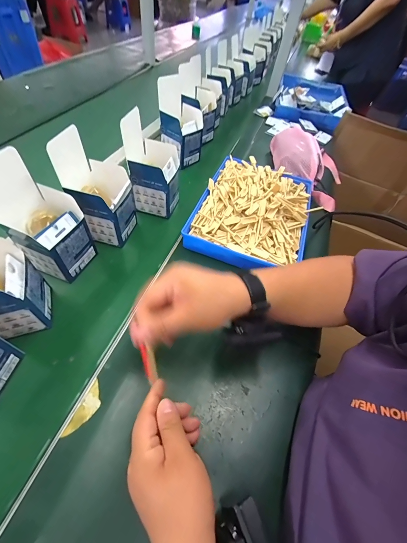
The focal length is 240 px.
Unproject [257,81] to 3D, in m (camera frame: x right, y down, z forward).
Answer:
(0.253, -0.893, 1.135)

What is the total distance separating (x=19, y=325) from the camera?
13.37 inches

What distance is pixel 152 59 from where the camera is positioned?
1.108m

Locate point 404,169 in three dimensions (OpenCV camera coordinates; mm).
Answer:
(719, -364, 860)

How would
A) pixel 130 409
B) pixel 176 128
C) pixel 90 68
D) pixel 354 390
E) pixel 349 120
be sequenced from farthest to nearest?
pixel 90 68
pixel 349 120
pixel 176 128
pixel 130 409
pixel 354 390

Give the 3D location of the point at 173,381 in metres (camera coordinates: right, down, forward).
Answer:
(-0.044, 0.162, 0.355)

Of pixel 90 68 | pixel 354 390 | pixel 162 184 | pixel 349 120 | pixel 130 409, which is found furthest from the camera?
pixel 90 68

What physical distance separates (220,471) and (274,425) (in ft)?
0.284

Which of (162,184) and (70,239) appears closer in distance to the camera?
(70,239)

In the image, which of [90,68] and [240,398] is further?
[90,68]

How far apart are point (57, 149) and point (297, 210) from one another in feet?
1.466

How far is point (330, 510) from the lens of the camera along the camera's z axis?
208 mm

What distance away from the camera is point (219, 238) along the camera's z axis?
1.586 ft

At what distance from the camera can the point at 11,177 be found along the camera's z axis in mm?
342

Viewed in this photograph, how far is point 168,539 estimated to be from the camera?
19.6 centimetres

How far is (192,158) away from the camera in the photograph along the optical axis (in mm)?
674

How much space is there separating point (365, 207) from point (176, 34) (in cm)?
185.6

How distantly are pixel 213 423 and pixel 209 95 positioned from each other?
0.844 meters

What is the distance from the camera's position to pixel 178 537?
0.194 m

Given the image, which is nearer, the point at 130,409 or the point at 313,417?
the point at 313,417

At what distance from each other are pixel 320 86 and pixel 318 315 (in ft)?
4.124

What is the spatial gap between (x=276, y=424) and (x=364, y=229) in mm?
841

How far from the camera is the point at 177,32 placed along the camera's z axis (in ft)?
5.650
